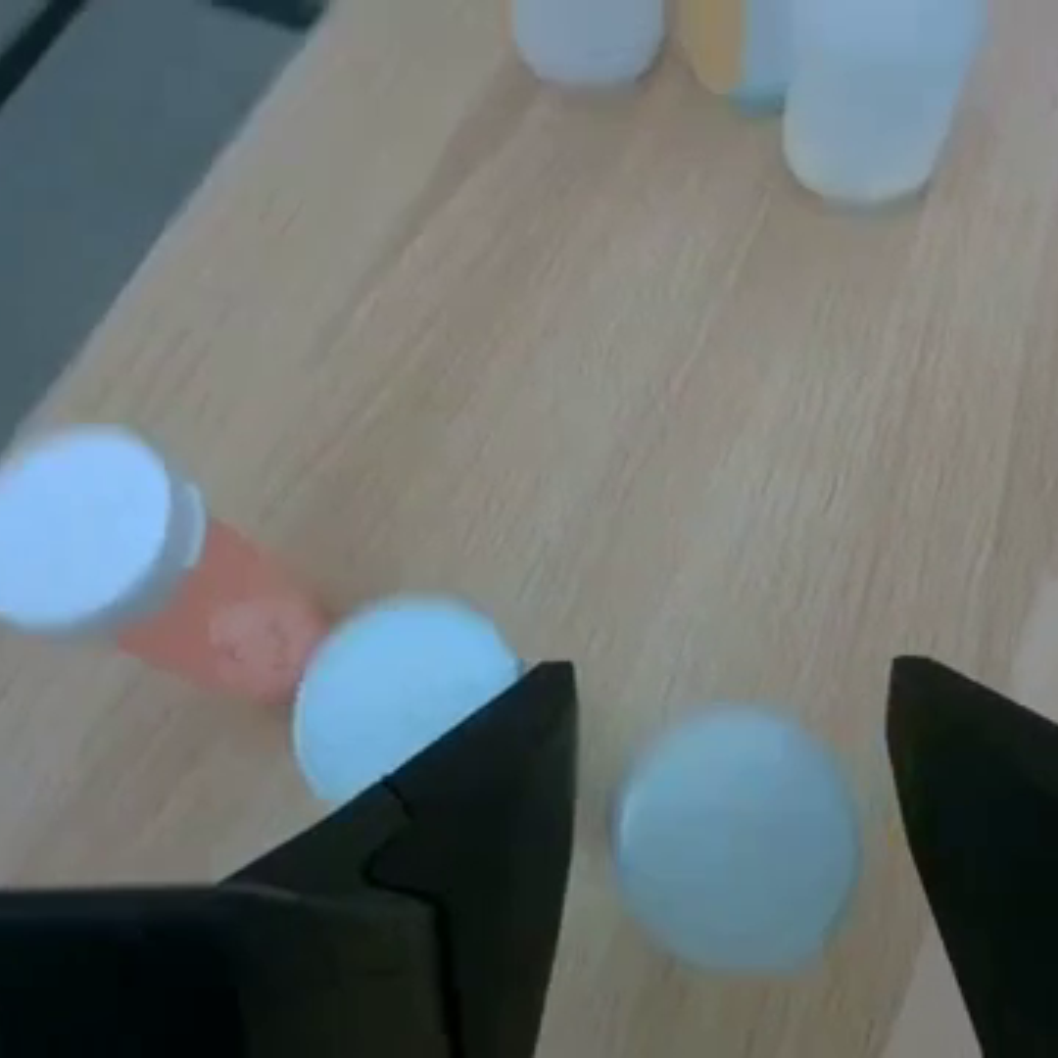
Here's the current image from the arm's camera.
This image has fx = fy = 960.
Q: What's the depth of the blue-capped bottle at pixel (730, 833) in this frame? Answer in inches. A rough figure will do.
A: Around 4 inches.
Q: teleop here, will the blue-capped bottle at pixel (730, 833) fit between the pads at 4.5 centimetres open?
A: Yes.
